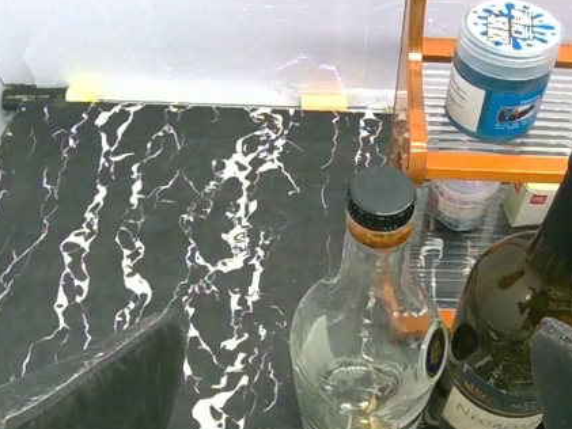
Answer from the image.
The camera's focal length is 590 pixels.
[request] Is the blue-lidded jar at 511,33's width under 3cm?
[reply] nope
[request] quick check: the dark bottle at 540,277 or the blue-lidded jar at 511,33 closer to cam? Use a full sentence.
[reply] Between the dark bottle at 540,277 and the blue-lidded jar at 511,33, the lens is nearest to the dark bottle.
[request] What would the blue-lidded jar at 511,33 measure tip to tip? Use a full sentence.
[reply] The length of the blue-lidded jar at 511,33 is about 3.5in.
